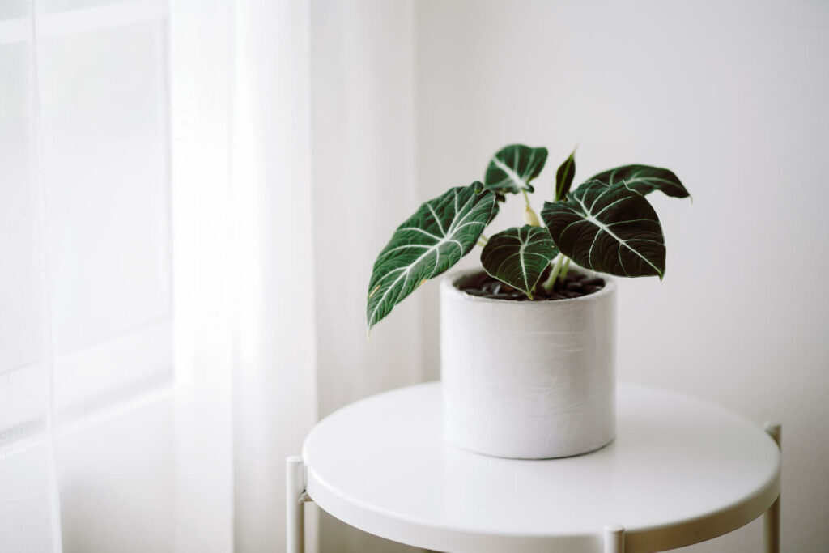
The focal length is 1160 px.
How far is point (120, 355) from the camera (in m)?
1.027
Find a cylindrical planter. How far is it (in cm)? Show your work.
Position in the image: (528, 372)
Opposite edges: (442, 354), (614, 392)
Span in the image = √((614 - 442)² + (392 - 354)²) = 176 px
Real span ≈ 14.4 cm
Depth = focal length · real span / span in the image = 1160 · 14.4 / 176 = 94.9 cm
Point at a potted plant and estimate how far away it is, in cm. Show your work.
Position in the image: (529, 299)
Opposite edges: (491, 453), (574, 151)
Span in the image = √((574 - 491)² + (453 - 151)²) = 313 px
Real span ≈ 25.2 cm
Depth = focal length · real span / span in the image = 1160 · 25.2 / 313 = 93.4 cm
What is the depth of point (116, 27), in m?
0.977
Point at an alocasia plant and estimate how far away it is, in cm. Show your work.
Position in the image: (533, 246)
Opposite edges: (374, 264), (687, 194)
Span in the image = √((687 - 374)² + (264 - 194)²) = 321 px
Real span ≈ 24.7 cm
Depth = focal length · real span / span in the image = 1160 · 24.7 / 321 = 89.3 cm
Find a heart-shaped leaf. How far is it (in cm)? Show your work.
Position in the image: (427, 244)
Opposite edges: (367, 309), (484, 190)
Span in the image = √((484 - 367)² + (309 - 190)²) = 167 px
Real span ≈ 13.1 cm
Depth = focal length · real span / span in the image = 1160 · 13.1 / 167 = 91.0 cm
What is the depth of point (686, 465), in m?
0.953
